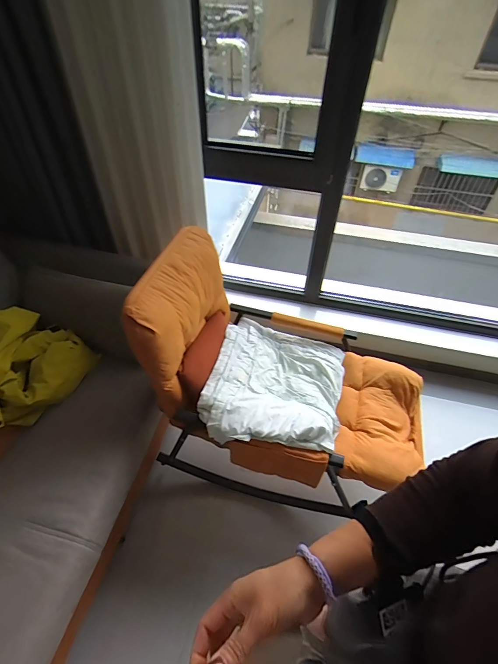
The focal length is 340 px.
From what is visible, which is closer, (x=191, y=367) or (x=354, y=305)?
(x=191, y=367)

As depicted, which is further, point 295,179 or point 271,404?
point 295,179

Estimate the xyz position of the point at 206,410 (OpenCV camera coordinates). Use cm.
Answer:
(-12.8, 23.7, 102.8)

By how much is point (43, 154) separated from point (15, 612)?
4.591ft

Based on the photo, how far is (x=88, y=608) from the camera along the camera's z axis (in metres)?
1.057

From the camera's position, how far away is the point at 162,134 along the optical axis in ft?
3.784

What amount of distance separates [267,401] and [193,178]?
87.0 cm

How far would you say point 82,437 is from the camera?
3.611 ft

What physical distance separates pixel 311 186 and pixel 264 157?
0.210 meters

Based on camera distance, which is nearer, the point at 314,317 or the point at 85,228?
the point at 85,228

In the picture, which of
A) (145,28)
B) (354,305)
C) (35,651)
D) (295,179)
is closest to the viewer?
(35,651)

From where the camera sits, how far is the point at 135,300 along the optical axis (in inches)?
34.55

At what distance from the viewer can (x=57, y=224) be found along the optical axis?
139.2 centimetres

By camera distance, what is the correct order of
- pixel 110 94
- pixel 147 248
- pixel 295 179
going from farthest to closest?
pixel 147 248
pixel 295 179
pixel 110 94

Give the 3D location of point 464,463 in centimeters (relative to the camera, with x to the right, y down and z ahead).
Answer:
(23.8, 14.6, 37.4)

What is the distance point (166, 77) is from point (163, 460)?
1.329m

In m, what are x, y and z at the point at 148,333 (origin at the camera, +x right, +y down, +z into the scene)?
(-0.261, 0.004, 0.881)

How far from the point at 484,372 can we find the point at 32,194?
7.063ft

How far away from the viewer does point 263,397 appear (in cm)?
112.2

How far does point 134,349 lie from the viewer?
945 mm

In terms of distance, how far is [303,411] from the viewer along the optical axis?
1.093m

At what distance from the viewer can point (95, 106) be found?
1.118 meters

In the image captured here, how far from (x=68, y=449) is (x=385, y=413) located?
42.50 inches
